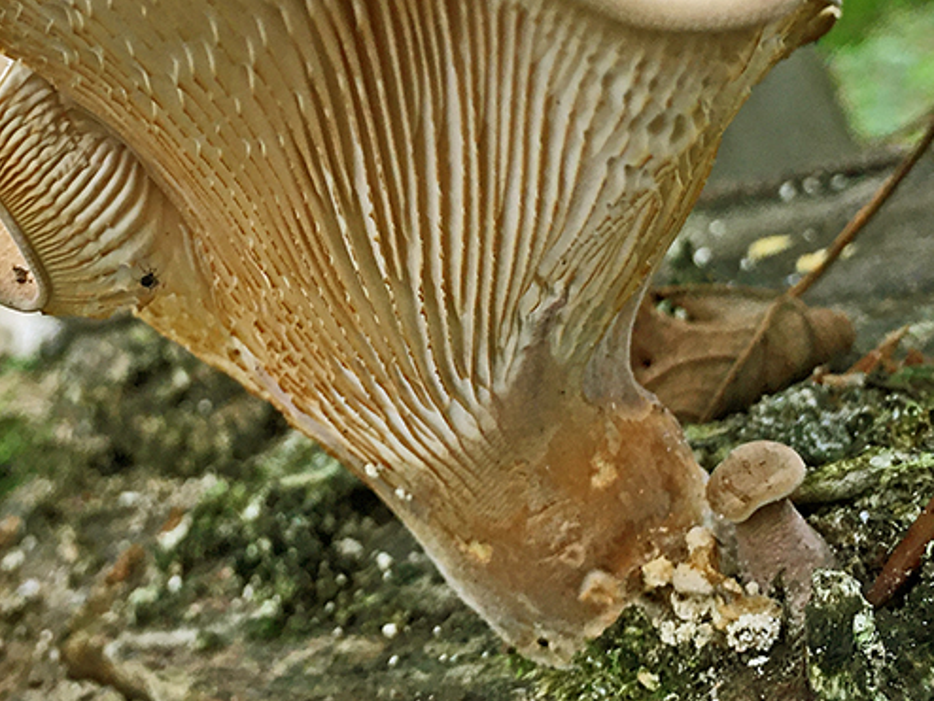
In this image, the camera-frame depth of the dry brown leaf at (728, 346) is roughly 141mm.
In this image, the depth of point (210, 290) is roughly 121mm.
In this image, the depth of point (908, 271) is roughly 170mm.
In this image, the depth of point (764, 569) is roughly 115mm.
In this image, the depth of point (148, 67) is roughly 99mm.
